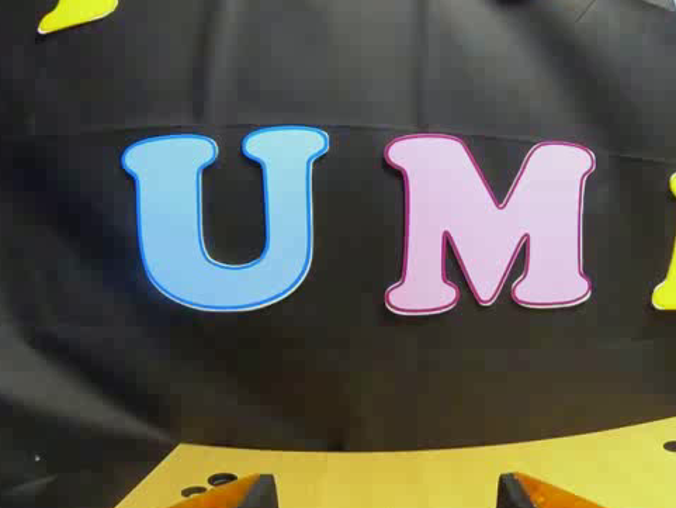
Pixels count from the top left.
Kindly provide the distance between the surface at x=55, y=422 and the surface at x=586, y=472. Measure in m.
0.971 m
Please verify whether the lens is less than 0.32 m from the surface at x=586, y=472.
nope
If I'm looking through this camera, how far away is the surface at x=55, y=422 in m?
0.679 m
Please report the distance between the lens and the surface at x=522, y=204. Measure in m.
0.684 m
